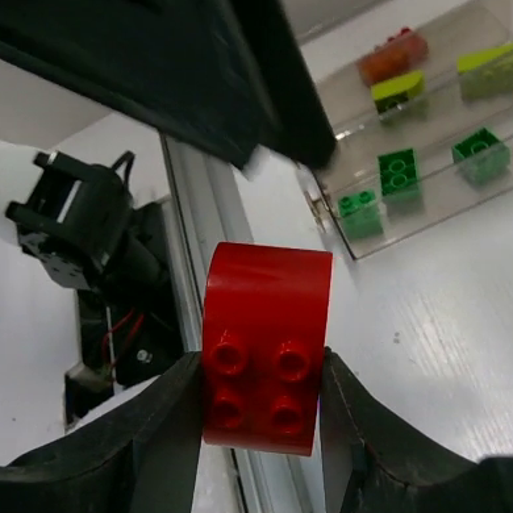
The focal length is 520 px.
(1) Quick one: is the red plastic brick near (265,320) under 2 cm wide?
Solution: no
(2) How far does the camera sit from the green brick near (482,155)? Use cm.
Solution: About 37.1 cm.
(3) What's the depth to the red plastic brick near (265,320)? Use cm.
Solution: Estimated at 13.0 cm.
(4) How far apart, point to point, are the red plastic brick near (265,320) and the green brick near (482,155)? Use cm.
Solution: Estimated: 30.4 cm.
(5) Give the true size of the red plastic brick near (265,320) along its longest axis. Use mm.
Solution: 55 mm end to end.
